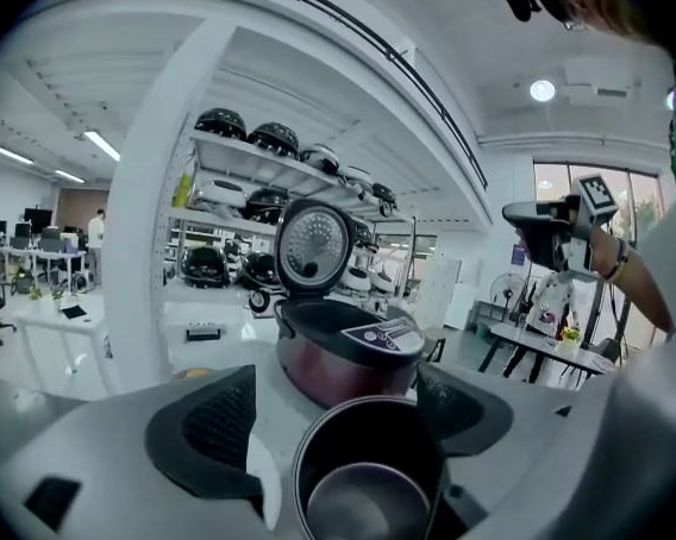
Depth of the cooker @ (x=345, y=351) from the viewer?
about 10.3 inches
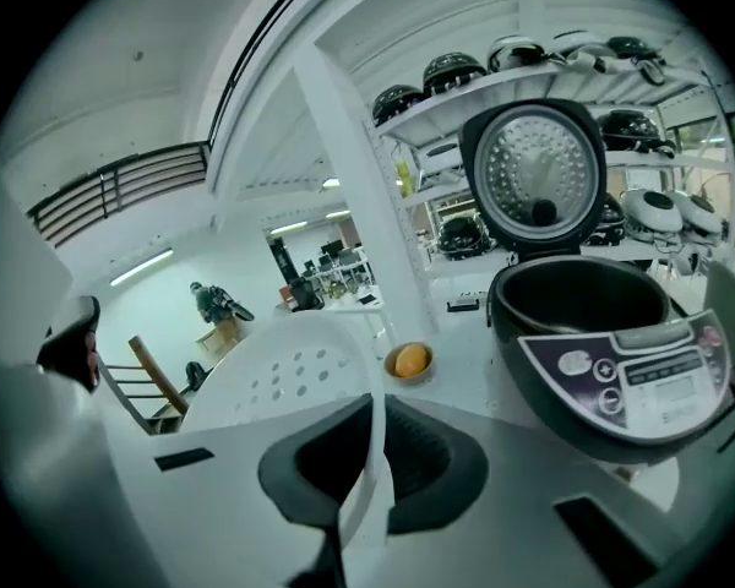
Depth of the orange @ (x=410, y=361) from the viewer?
about 15.0 inches
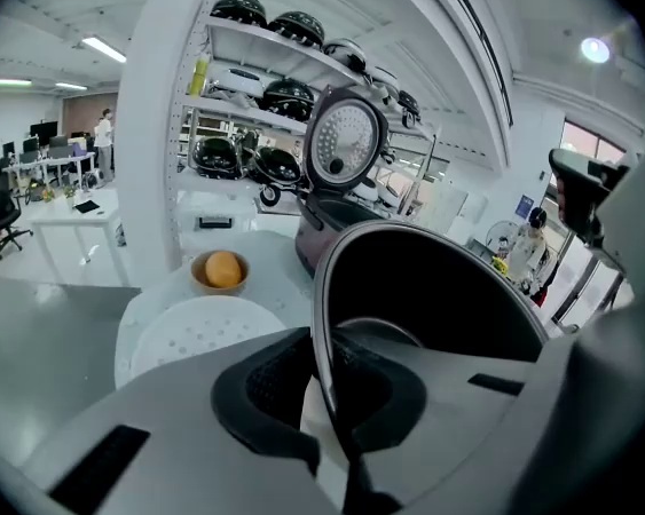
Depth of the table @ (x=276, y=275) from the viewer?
about 17.0 inches
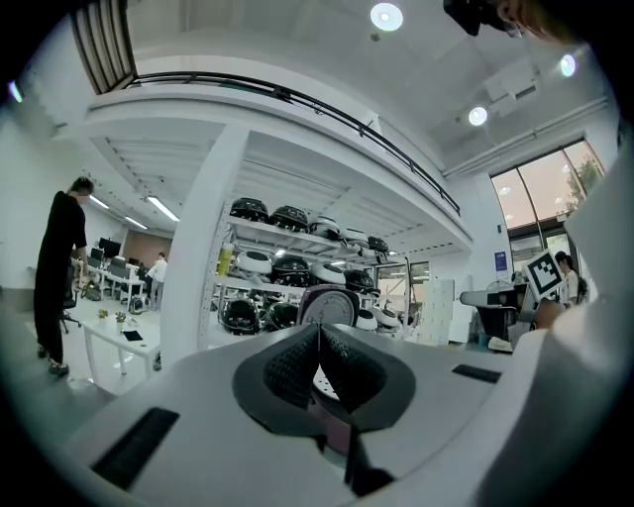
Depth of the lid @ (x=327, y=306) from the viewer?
about 21.0 inches
